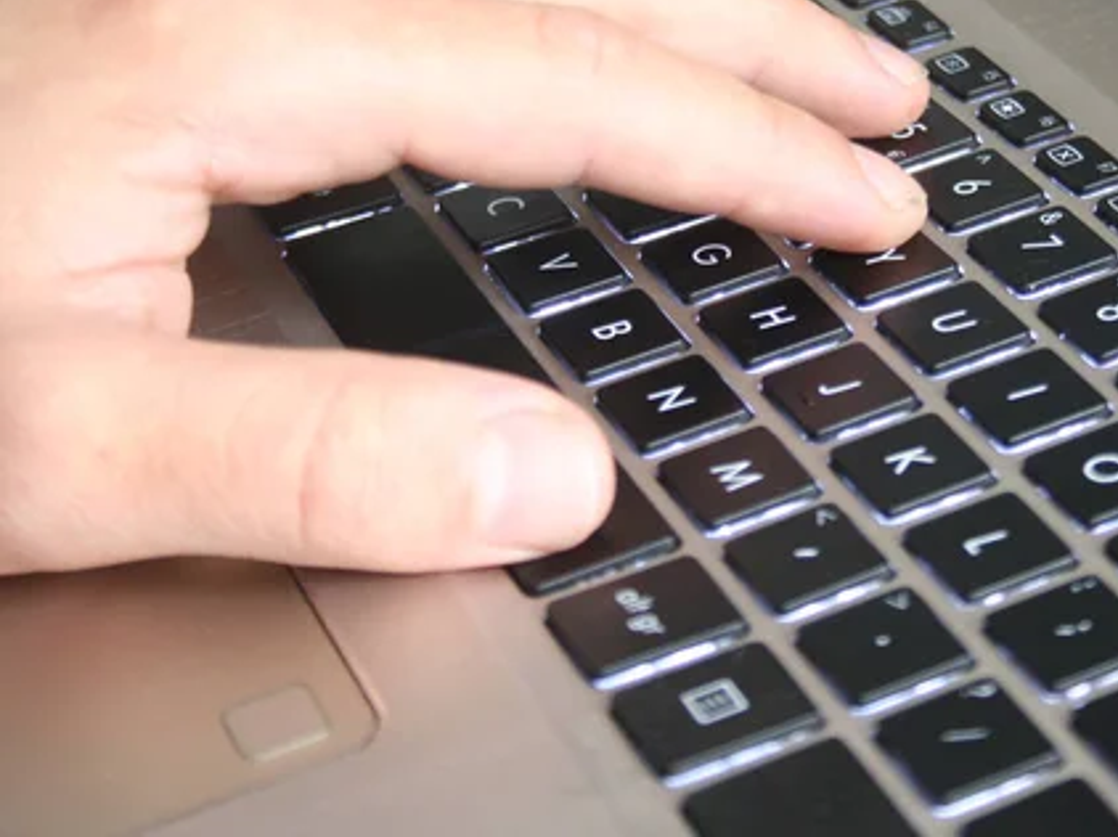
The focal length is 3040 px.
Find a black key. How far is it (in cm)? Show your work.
Position in the image: (713, 711)
Endpoints: (623, 732), (801, 692)
Apparent size = sqrt((801 - 623)^2 + (732 - 692)^2) = 182 px
True size: about 1.5 cm
Distance from the camera = focal length * true size / apparent size = 3040 * 1.5 / 182 = 25.1 cm
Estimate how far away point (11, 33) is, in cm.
28.2
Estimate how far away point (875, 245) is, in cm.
29.6
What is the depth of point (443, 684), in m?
0.256
